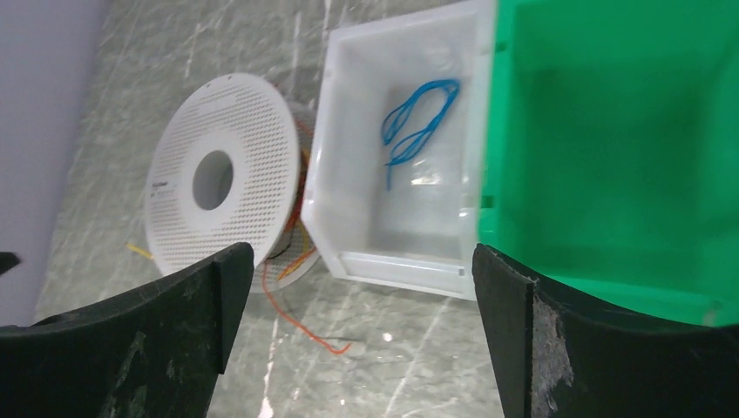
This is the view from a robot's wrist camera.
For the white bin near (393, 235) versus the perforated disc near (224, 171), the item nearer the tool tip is the white bin.
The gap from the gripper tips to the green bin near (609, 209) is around 0.18 metres.
